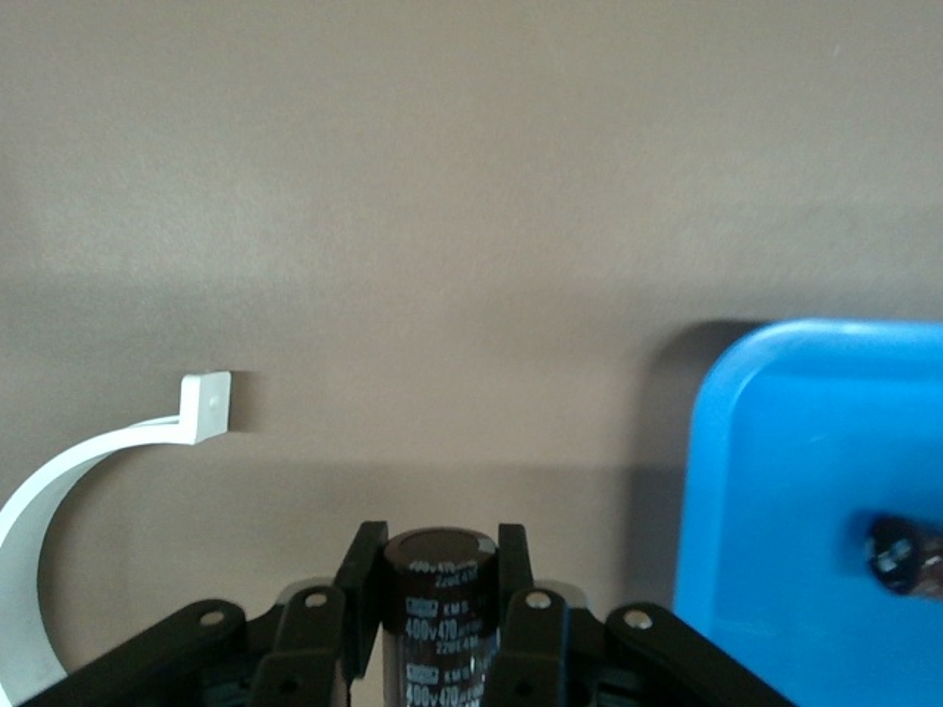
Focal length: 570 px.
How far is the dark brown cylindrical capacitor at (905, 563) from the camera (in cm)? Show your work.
Physical size: about 2.8 cm
Edge pixels: (905, 519), (905, 594)
Apparent size = 594 - 519 = 75 px
Distance from the camera = focal length * physical size / apparent size = 570 * 2.8 / 75 = 21.3 cm
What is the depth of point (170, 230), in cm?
22.3
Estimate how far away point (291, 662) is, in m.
0.091
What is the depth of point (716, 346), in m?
0.227
